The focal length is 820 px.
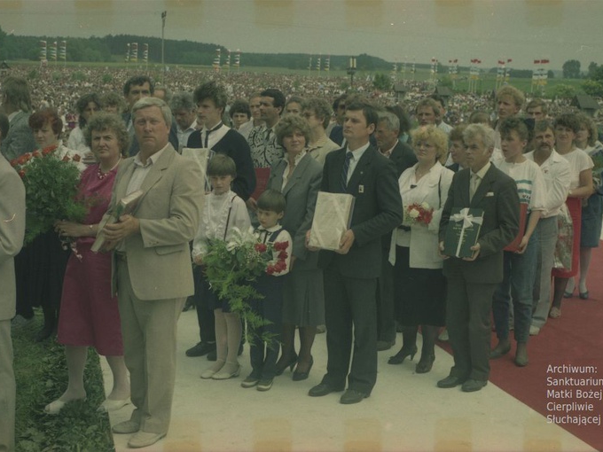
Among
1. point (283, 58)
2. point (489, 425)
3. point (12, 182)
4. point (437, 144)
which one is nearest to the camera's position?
point (12, 182)

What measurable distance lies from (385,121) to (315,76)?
12.5ft

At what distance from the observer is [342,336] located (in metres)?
5.91

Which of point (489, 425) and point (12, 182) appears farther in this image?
point (489, 425)

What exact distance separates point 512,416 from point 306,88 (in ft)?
19.6

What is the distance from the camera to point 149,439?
485cm

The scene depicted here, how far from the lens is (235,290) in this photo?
5898 millimetres

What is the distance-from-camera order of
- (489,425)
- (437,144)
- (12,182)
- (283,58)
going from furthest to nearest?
(283,58)
(437,144)
(489,425)
(12,182)

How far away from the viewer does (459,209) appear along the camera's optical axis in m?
5.93

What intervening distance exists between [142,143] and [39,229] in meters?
1.11

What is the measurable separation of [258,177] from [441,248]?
188 cm

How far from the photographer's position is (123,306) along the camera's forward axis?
4944mm

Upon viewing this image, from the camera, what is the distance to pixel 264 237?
600cm

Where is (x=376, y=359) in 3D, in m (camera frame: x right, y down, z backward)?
(0.52, 0.93, -5.75)

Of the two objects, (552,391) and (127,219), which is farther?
(552,391)

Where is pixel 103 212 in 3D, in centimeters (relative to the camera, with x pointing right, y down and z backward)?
(-131, -9, -542)

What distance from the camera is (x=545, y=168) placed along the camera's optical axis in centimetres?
709

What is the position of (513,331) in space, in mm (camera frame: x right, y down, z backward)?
(1873, 934, -7249)

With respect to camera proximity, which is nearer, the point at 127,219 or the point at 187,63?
the point at 127,219

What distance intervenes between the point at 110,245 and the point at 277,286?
5.37 ft

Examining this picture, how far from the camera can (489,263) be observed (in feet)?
19.4

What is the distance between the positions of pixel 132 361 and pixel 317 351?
2199mm

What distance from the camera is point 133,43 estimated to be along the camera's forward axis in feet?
30.7
